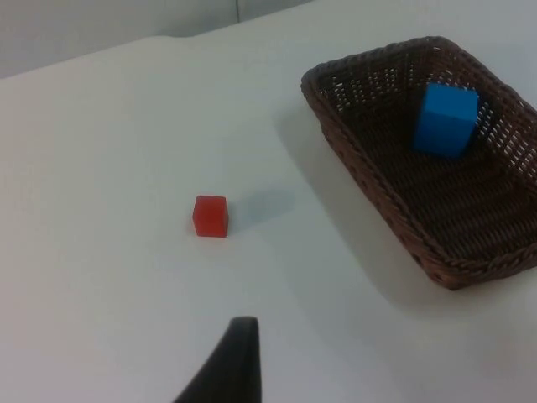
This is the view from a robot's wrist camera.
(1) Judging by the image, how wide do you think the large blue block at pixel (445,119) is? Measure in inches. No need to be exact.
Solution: 2 in
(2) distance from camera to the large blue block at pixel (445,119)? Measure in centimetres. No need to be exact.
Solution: 50 cm
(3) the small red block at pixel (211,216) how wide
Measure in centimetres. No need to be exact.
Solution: 3 cm
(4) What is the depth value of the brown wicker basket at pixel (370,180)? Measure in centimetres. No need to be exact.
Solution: 45 cm
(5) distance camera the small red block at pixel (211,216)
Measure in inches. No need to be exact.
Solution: 19 in
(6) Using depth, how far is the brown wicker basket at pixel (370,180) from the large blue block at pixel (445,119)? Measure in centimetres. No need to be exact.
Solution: 12 cm
